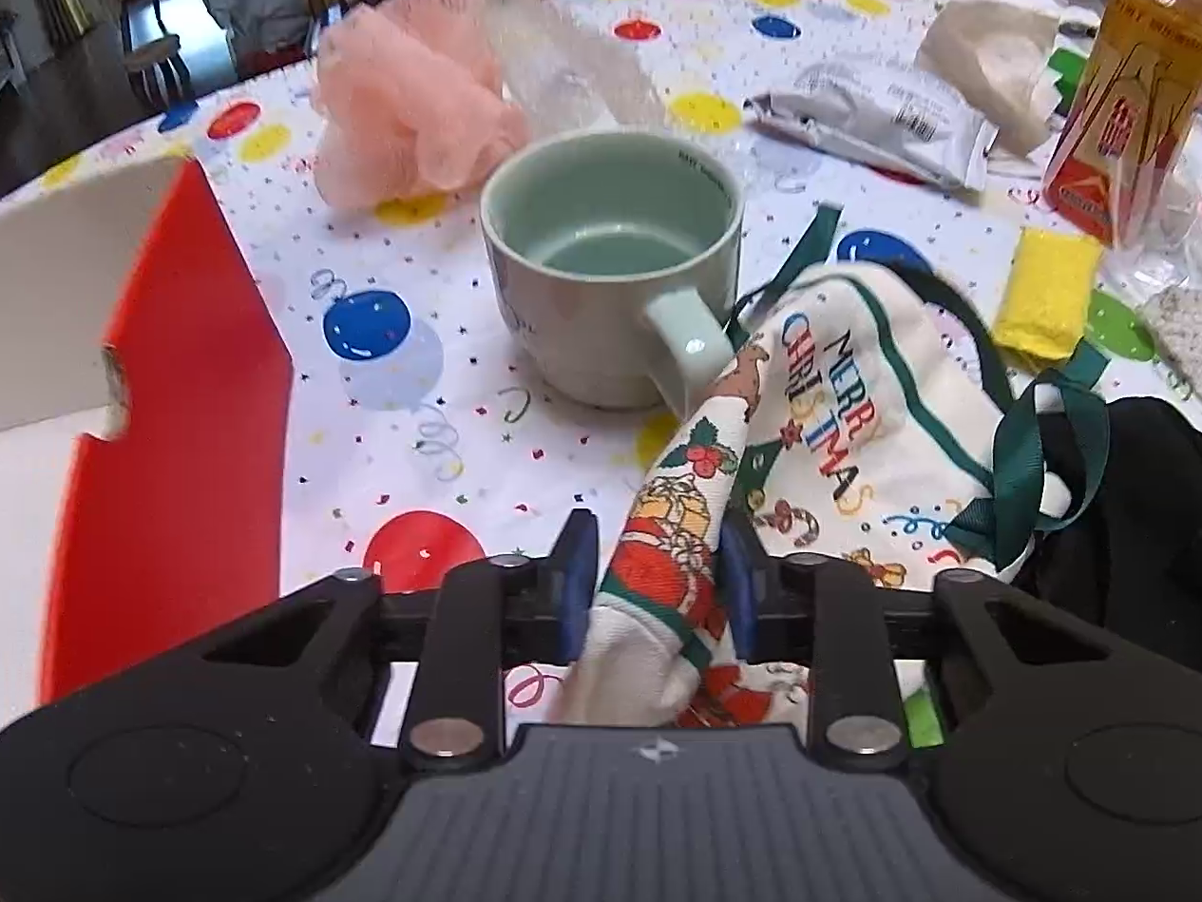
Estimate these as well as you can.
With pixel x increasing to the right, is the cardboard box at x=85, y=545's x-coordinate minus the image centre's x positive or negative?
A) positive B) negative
B
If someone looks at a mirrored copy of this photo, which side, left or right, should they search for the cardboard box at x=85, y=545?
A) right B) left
A
